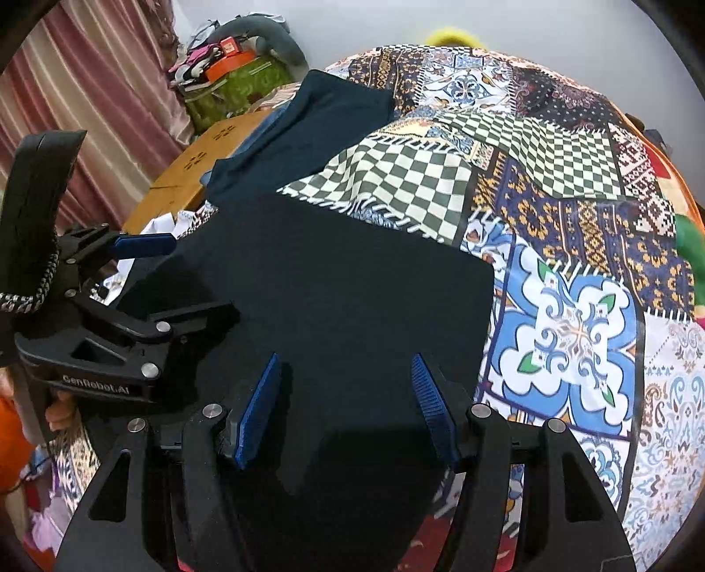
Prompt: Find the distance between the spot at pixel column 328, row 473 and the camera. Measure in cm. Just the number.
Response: 9.5

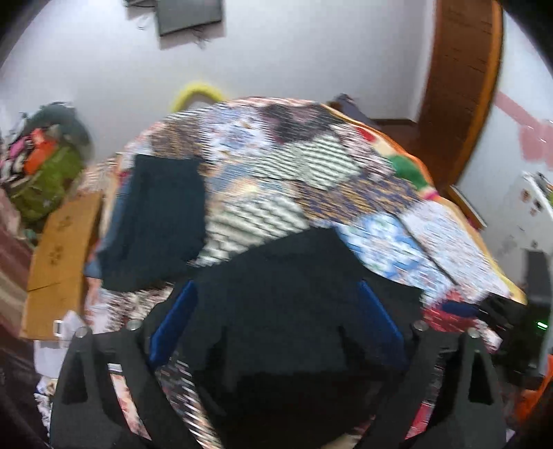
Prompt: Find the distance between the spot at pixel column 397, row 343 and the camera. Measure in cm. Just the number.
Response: 6.4

